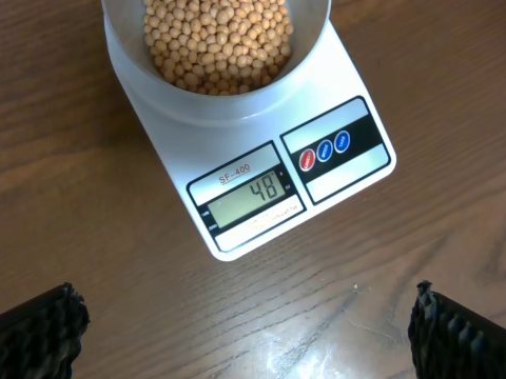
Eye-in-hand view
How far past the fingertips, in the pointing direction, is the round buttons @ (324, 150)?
~159 mm
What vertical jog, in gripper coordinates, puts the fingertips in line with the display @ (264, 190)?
Down 33 mm
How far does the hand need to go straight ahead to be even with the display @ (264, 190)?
~144 mm
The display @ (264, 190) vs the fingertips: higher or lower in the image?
Higher
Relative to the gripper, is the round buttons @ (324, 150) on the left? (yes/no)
No
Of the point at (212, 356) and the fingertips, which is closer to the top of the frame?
The fingertips
